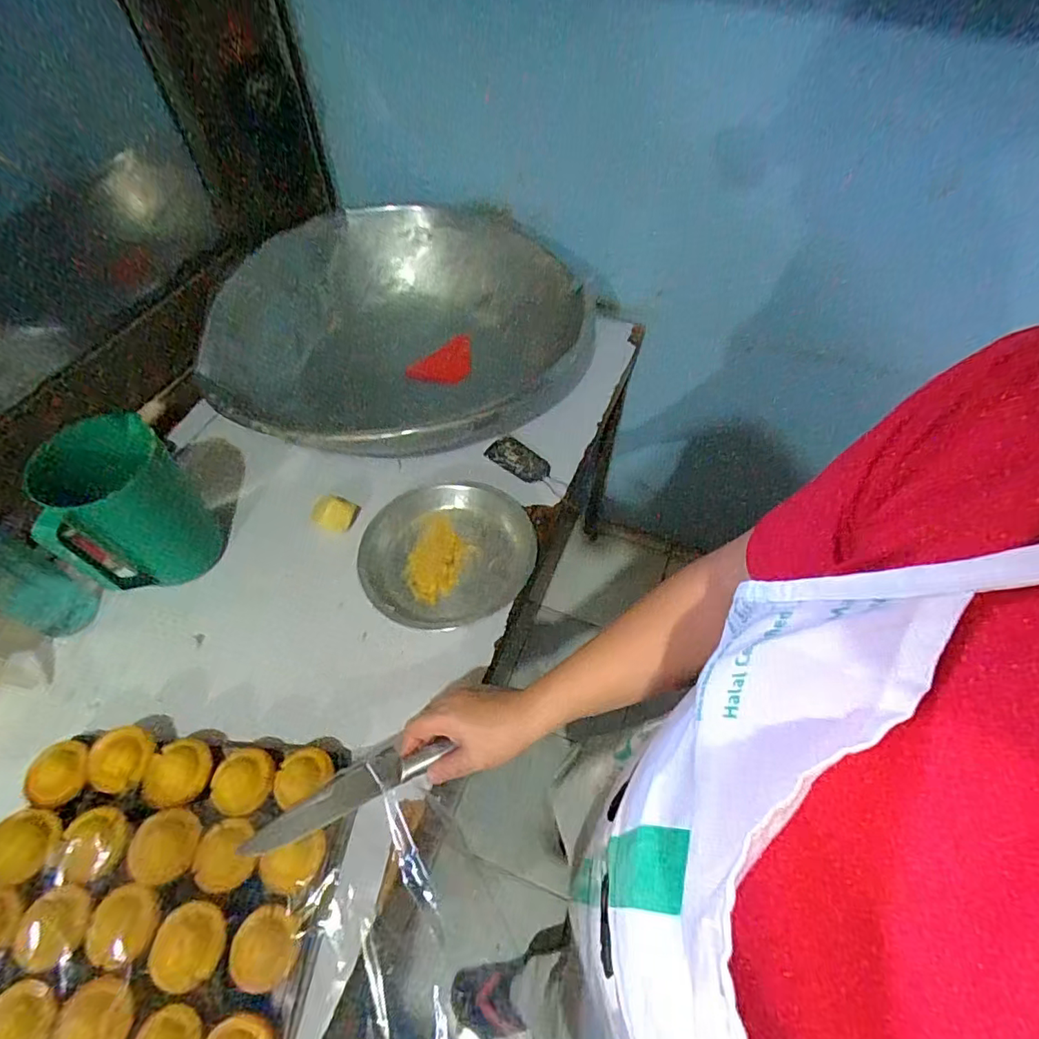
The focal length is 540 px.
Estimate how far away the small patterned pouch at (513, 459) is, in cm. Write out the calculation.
Edges: (492, 442), (547, 478)
True size ≈ 10.7 cm
Apparent size = √((547 − 492)² + (478 − 442)²) = 66 px
Distance from the camera = focal length × true size / apparent size = 540 × 10.7 / 66 = 87.5 cm
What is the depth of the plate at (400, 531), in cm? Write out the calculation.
Edges: (356, 557), (536, 556)
True size ≈ 25.4 cm
Apparent size = √((536 − 356)² + (557 − 556)²) = 180 px
Distance from the camera = focal length × true size / apparent size = 540 × 25.4 / 180 = 76.2 cm
